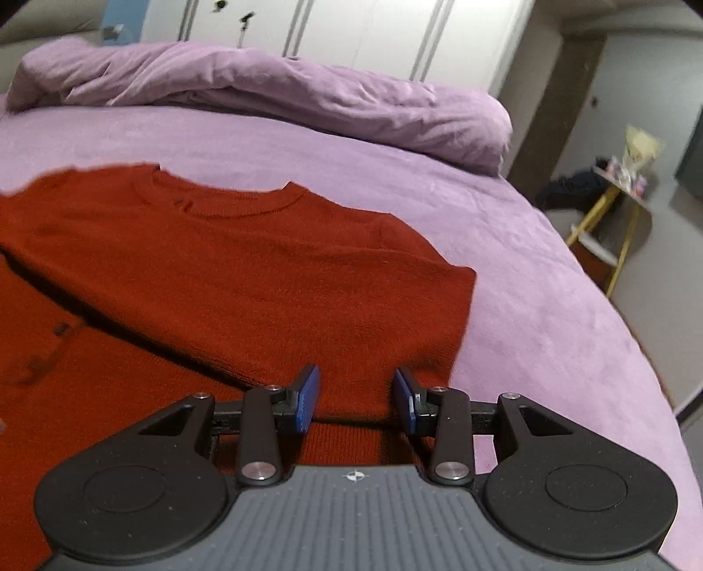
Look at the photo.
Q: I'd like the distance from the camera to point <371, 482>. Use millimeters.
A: About 54mm
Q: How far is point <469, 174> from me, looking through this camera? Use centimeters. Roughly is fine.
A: About 65cm
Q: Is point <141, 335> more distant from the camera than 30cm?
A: No
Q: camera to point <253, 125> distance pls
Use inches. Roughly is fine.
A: About 22in
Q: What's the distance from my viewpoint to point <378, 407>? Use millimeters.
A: About 141mm
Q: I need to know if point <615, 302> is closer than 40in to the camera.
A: No
